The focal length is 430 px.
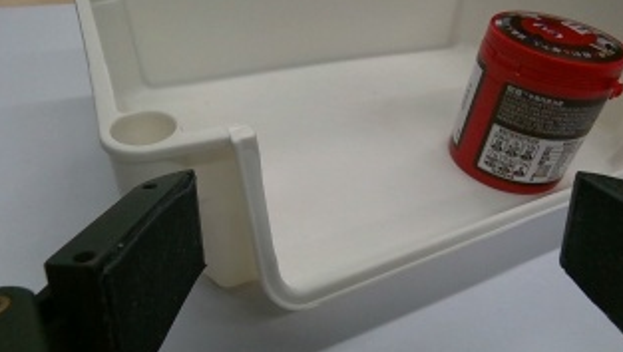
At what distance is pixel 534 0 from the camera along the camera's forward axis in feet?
0.99

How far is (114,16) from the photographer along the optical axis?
0.795 feet

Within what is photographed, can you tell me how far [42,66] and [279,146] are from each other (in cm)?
18.5

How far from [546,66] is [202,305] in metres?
0.17

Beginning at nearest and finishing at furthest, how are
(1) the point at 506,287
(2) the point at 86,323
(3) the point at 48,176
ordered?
(2) the point at 86,323 < (1) the point at 506,287 < (3) the point at 48,176

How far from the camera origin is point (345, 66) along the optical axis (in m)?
0.32

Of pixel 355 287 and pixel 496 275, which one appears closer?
pixel 355 287

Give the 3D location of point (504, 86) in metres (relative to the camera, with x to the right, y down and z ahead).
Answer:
(0.091, -0.042, 0.198)

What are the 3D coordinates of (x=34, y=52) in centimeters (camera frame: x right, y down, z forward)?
(-19.5, -8.7, 31.9)

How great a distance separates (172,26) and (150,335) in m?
0.23

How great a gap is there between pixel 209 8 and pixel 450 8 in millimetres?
191

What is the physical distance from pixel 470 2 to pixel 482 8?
0.42 inches

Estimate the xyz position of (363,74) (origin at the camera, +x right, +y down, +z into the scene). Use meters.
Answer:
(0.038, -0.074, 0.314)

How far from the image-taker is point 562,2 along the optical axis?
28.4cm

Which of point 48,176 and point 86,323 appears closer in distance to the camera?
point 86,323

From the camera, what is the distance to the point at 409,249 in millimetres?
155

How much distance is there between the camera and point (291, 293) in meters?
0.14

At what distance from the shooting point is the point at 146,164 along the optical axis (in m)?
0.10

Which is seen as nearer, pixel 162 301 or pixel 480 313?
pixel 162 301

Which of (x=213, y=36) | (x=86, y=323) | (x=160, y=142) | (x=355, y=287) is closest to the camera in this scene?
(x=86, y=323)

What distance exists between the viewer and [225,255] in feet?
0.46

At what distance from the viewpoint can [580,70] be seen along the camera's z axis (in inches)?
6.97
